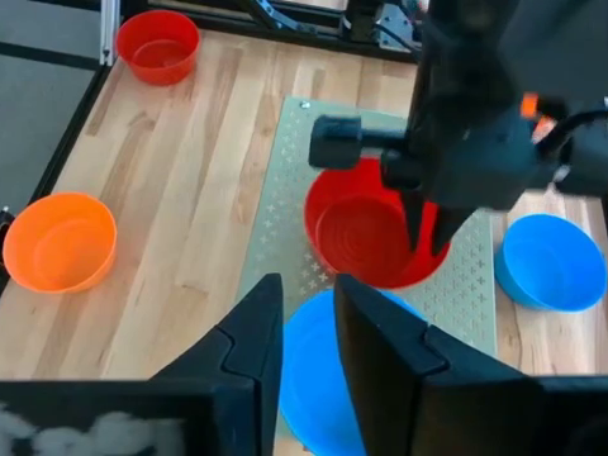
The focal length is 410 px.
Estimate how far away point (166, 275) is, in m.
0.485
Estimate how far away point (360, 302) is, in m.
0.087
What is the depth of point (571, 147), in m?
0.240
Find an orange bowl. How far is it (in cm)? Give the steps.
Position in the image: (61, 234)
Opposite edges: (59, 194), (59, 291)
Span in pixels = 291 − 194 = 97 px
Actual span ≈ 11.2 cm
Distance = focal length × actual span / span in pixels = 410 × 11.2 / 97 = 47.3 cm
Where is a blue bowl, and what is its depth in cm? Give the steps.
Position in the image: (549, 260)
Opposite edges: (543, 308), (562, 217)
Span in pixels = √((562 − 543)² + (308 − 217)²) = 93 px
Actual span ≈ 11.2 cm
Distance = focal length × actual span / span in pixels = 410 × 11.2 / 93 = 49.4 cm
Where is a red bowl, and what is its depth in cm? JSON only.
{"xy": [371, 245], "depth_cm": 36.1}
